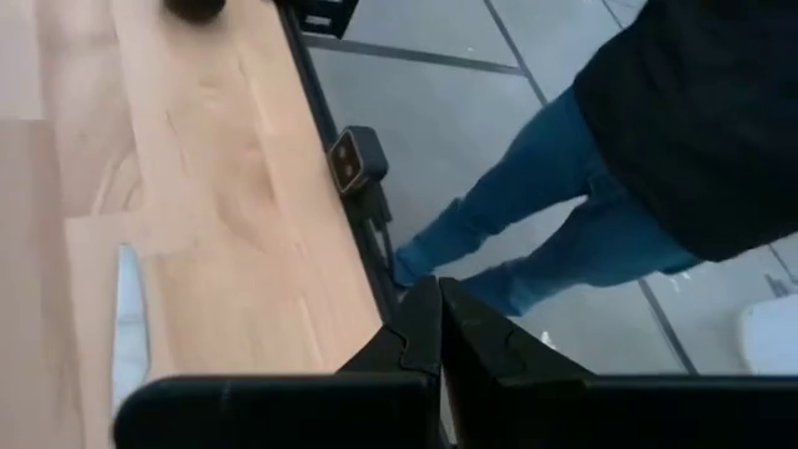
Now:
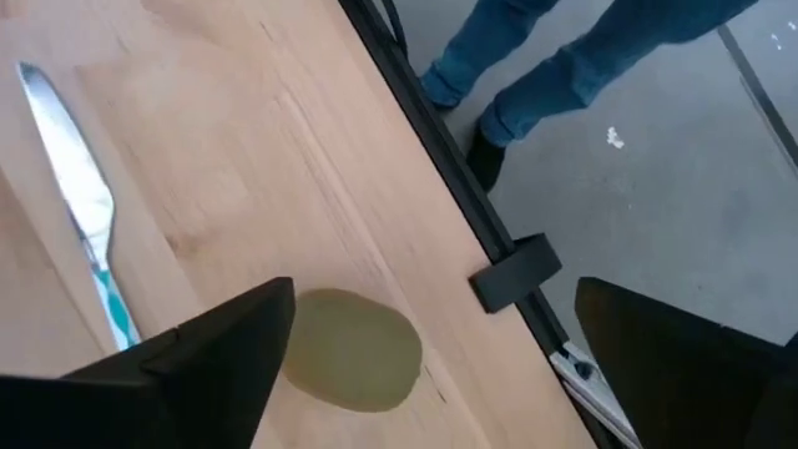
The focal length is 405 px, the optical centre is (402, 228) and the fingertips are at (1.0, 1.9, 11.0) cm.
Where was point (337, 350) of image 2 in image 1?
out of view
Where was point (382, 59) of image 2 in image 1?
[374, 279]
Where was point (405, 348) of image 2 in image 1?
out of view
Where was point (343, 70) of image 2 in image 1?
[345, 283]
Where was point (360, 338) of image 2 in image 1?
out of view
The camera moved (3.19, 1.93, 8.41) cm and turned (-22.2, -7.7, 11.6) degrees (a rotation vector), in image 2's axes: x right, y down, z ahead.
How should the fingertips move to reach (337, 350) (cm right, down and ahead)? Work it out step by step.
Same point in image 1: out of view, so can't triangulate
Estimated depth ~ 16.8 cm
Right of the camera = (x - centre x) * depth / focal length = (337 - 402) * 16.8 / 405 = -2.7 cm
Down from the camera = (y - centre y) * depth / focal length = (350 - 228) * 16.8 / 405 = 5.1 cm
From the fingertips = (right, down, depth) - fingertips = (-2.7, 5.1, 16.8) - (1.0, 1.9, 11.0) = (-3.7, 3.2, 5.8) cm
Between the fingers? no
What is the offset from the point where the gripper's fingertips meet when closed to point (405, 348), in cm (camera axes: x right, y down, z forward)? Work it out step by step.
Same point in image 1: out of view, so can't triangulate
Estimated depth ~ 17.8 cm
Right of the camera = (x - centre x) * depth / focal length = (405 - 402) * 17.8 / 405 = 0.1 cm
Down from the camera = (y - centre y) * depth / focal length = (348 - 228) * 17.8 / 405 = 5.3 cm
From the fingertips = (right, down, depth) - fingertips = (0.1, 5.3, 17.8) - (1.0, 1.9, 11.0) = (-0.9, 3.4, 6.8) cm
Between the fingers? no
